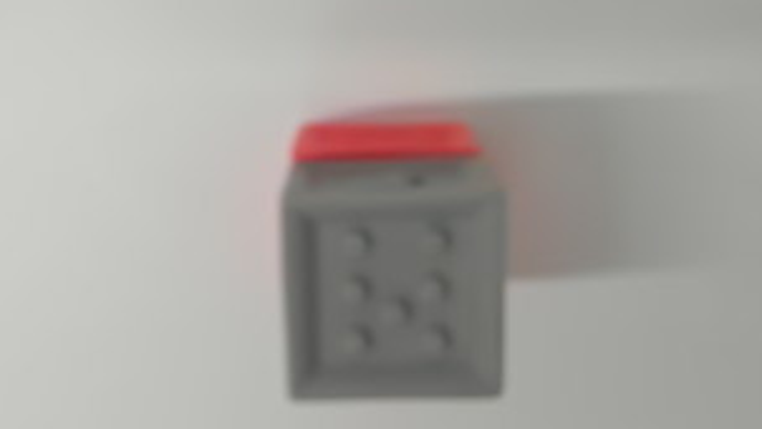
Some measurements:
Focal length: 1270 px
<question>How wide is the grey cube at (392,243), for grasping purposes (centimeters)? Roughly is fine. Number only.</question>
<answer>5</answer>
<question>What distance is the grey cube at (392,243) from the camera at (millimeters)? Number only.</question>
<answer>316</answer>
